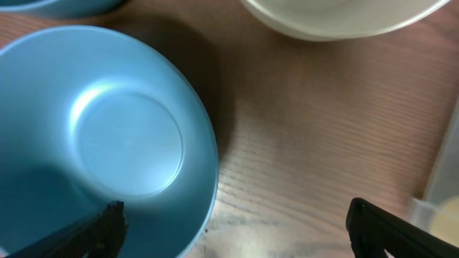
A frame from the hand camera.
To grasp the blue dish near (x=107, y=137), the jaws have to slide left.
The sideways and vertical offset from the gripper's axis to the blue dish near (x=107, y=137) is 10.9 cm left and 2.4 cm down.
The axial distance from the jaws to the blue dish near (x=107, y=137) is 11.0 cm.
